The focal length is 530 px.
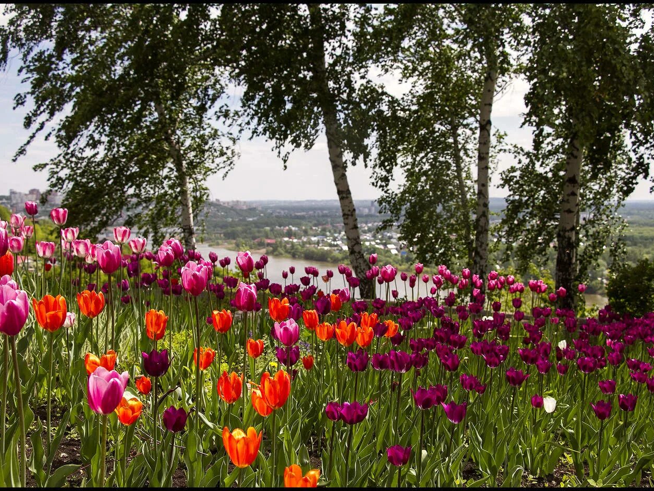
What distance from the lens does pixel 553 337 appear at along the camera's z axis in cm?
497

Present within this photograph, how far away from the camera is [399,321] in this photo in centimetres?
335

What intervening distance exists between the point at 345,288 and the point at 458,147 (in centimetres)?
921

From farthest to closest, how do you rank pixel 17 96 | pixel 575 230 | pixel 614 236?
pixel 614 236 > pixel 17 96 > pixel 575 230

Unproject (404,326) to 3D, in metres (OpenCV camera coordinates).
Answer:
(0.45, 0.47, 3.06)

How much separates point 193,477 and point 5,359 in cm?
72

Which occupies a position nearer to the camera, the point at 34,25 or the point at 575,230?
the point at 575,230

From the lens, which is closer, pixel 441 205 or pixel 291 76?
pixel 291 76

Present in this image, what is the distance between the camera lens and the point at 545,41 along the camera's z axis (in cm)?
709

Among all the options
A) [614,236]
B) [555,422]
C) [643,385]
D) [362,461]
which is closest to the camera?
[362,461]

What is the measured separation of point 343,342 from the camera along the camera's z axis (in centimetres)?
224

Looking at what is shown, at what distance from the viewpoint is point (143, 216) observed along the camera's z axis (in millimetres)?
11571

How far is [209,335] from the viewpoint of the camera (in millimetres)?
3797

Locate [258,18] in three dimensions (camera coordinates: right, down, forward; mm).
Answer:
(-1106, -3669, 8496)

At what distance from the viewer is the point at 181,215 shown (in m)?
11.4

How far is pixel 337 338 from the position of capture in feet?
7.55

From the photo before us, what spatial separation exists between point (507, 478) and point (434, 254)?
9779 mm

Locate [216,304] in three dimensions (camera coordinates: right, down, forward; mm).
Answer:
(-1128, 600, 5382)

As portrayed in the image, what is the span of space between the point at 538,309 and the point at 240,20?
6711mm

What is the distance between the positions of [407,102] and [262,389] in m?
9.02

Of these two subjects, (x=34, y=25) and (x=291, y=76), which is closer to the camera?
(x=291, y=76)

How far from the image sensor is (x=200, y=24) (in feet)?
29.3

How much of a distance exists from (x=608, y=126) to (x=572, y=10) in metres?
1.64
